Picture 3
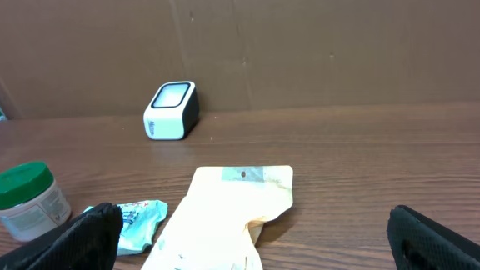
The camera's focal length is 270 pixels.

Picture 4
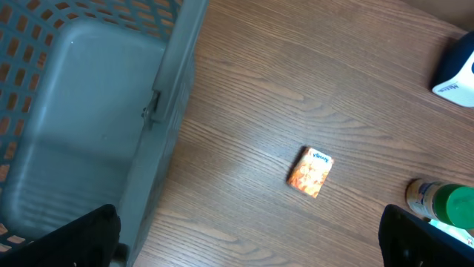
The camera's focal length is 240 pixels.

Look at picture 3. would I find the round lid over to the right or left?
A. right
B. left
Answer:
B. left
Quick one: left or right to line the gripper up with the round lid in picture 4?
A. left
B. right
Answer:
B. right
